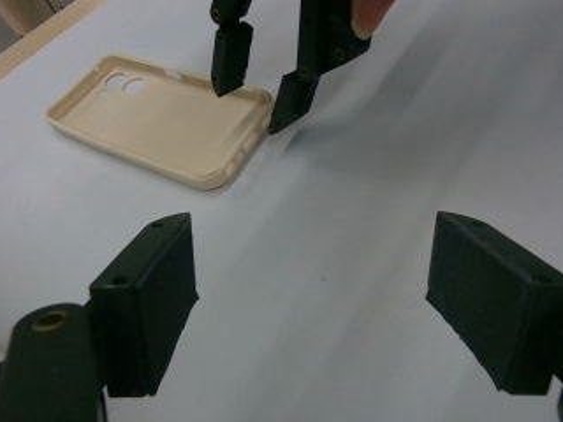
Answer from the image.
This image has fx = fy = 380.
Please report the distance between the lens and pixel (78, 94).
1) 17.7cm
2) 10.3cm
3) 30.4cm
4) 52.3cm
3) 30.4cm

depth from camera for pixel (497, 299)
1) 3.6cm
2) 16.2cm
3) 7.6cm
3) 7.6cm

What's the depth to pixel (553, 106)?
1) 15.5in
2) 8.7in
2) 8.7in

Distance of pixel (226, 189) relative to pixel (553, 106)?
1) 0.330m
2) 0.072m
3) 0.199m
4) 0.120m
3) 0.199m

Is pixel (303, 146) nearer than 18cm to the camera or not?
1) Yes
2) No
2) No

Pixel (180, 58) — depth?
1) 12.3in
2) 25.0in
1) 12.3in

